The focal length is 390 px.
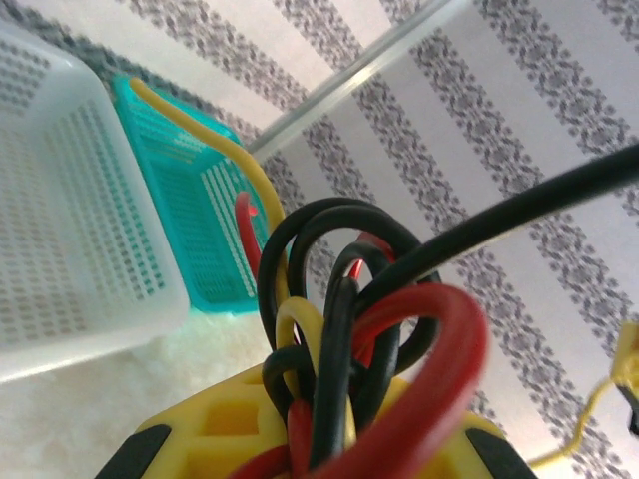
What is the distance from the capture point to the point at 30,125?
46.2 centimetres

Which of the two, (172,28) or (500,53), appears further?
(500,53)

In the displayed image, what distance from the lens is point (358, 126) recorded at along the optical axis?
2.636 ft

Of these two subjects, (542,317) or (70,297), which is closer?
(70,297)

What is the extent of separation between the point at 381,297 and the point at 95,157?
0.476 metres

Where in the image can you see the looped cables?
(339,329)

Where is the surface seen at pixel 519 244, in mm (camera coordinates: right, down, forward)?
(354, 4, 669)

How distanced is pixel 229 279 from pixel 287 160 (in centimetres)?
34.3

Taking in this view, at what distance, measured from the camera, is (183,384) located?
476 millimetres

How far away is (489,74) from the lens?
0.695m

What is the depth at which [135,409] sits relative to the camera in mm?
409

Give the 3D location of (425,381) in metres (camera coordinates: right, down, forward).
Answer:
(0.013, 0.016, 0.045)

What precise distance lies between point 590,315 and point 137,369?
26.26 inches

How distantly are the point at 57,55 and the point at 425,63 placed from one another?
605mm

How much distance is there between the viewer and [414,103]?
75.3cm

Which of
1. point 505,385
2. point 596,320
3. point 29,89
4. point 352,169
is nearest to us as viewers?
point 29,89

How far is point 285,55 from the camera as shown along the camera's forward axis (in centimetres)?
68.6

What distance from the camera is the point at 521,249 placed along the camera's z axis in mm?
667
